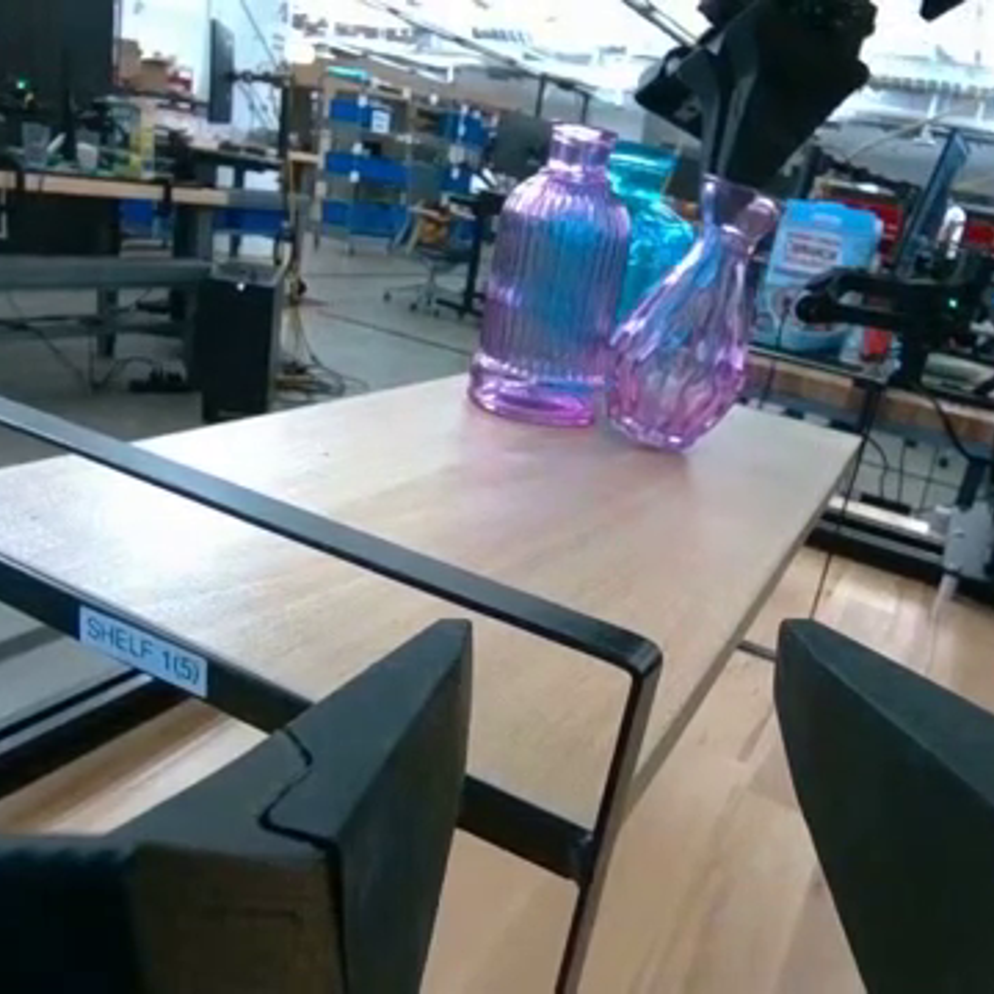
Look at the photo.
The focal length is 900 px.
Is the ribbed purple vase @ (550, 277) beyond a 100 mm straight-line reach from the fingertips of the gripper? Yes or no? -> yes
Answer right or left: which side of the gripper is the faceted pink vase @ (686, 338) on in the image? -> right
